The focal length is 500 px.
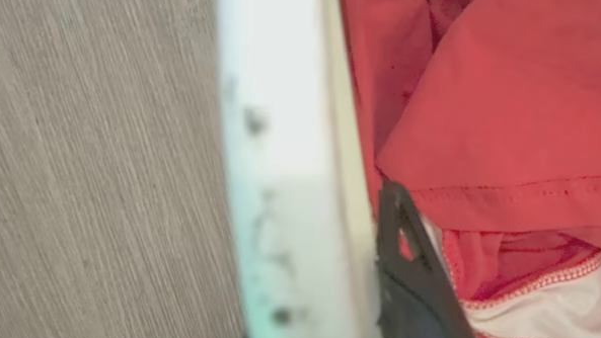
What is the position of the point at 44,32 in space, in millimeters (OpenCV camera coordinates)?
(-171, -93, 351)

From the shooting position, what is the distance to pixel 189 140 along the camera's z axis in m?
0.375

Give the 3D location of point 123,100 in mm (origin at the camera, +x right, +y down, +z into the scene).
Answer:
(-123, -49, 365)

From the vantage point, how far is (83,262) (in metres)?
0.398

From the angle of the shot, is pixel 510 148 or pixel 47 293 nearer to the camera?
pixel 510 148

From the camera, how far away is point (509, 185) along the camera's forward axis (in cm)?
14.2

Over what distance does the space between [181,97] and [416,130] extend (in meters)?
0.256

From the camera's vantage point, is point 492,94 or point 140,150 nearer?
point 492,94

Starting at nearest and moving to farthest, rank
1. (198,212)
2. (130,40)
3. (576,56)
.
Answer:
(576,56) → (130,40) → (198,212)

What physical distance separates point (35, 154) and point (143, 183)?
74 mm

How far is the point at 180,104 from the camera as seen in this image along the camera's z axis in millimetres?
368

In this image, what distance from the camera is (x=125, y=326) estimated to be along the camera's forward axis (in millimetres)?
415

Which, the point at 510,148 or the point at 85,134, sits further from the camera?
the point at 85,134

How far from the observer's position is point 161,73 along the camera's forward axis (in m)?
0.361

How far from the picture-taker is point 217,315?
41.6 cm

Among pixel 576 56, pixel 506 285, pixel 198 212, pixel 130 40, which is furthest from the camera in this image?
pixel 198 212

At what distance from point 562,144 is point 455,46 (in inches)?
1.69

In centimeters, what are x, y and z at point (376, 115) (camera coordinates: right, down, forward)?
(2.4, -1.7, 15.4)

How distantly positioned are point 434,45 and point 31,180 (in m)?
0.324

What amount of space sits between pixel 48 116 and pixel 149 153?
0.071 m

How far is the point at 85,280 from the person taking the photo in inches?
15.85

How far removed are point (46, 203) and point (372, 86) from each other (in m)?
0.313

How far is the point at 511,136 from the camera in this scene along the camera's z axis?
136mm
